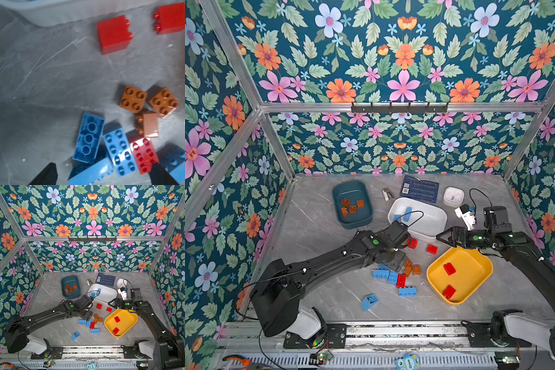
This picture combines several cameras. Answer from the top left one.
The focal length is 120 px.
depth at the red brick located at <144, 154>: 18.0 cm
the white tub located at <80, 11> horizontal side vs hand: Left
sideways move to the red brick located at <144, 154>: 5.7 cm right
